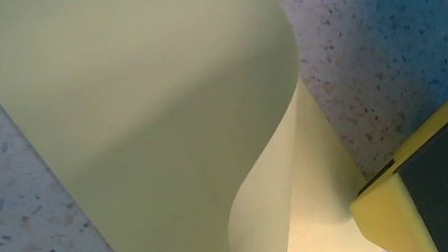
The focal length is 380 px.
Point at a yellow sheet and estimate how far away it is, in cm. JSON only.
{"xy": [138, 58], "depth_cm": 13.6}
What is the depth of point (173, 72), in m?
0.139
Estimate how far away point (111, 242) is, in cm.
13.2
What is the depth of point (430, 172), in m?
0.105
